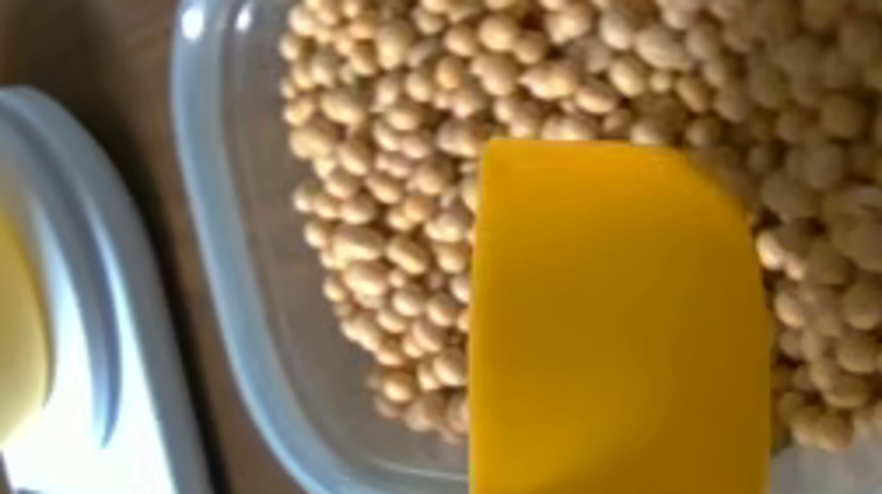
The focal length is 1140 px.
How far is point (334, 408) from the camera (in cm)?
23.4
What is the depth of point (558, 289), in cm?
11.6
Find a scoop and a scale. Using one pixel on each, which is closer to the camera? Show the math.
Scoop: pixel (621, 338), depth: about 11.4 cm
Scale: pixel (99, 460), depth: about 42.3 cm
Comparison: 11.4 < 42.3
Closer to the camera: scoop
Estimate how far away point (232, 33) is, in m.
0.221
